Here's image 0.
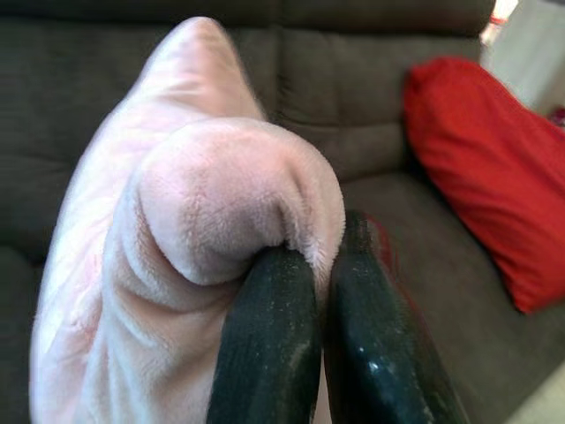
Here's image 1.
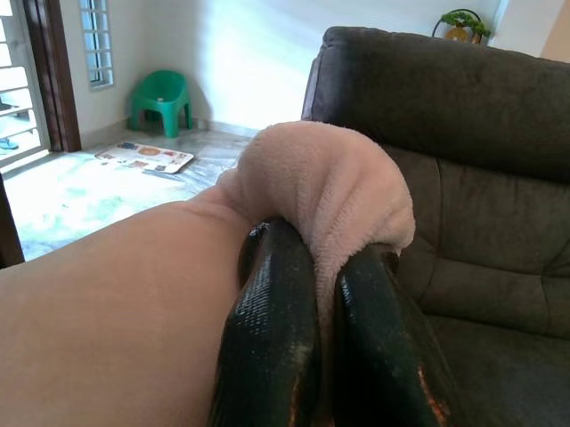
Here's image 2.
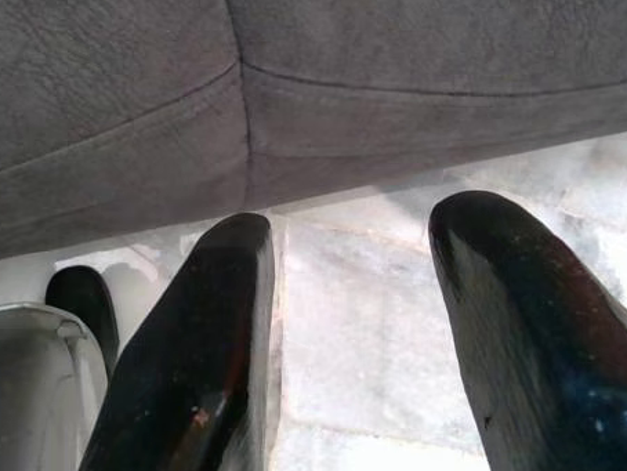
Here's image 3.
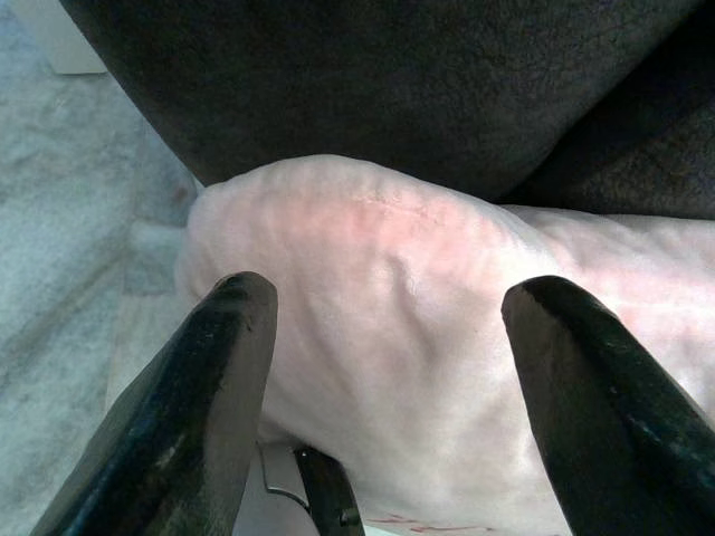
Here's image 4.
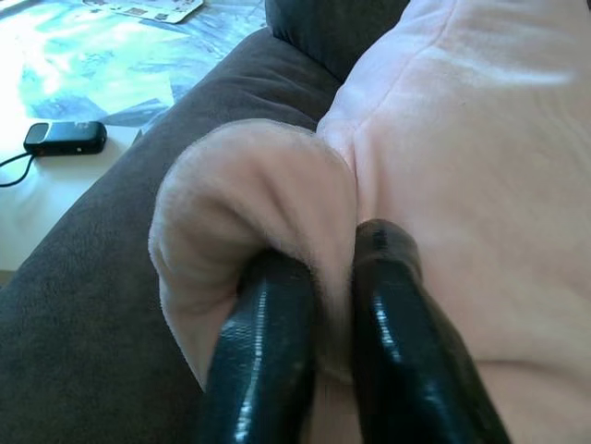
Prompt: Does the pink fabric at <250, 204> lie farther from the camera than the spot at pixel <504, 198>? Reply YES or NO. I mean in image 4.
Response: NO.

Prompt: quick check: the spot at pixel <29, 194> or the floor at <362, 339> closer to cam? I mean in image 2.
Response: Looks like the spot at pixel <29, 194>.

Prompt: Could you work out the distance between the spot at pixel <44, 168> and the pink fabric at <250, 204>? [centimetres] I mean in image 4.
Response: ~70.5 centimeters

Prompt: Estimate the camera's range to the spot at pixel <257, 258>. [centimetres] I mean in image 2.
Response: Roughly 7.9 centimeters from the viewpoint.

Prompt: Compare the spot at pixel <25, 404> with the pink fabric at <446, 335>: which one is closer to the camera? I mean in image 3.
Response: Looks like the pink fabric at <446, 335>.

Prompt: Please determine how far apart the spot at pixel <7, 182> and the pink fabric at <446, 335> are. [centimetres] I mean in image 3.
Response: ~48.9 centimeters

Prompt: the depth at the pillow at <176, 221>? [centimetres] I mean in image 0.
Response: It's 6.9 centimeters away.

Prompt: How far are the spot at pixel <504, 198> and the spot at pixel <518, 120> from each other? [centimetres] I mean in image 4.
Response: ~4.1 centimeters

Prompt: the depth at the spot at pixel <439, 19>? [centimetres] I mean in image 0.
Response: I'd say 84.6 centimeters.

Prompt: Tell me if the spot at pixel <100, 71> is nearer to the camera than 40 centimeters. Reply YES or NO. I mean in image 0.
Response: NO.

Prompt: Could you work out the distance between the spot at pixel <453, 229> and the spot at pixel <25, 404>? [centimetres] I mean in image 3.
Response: About 43.0 centimeters.

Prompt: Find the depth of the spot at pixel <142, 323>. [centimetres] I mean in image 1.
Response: It's roughly 7.8 centimeters from the lens.

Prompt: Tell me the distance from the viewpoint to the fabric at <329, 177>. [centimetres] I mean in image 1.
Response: 7.9 centimeters from the camera.

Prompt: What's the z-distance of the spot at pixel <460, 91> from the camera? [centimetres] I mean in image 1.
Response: It's 68.1 centimeters away.

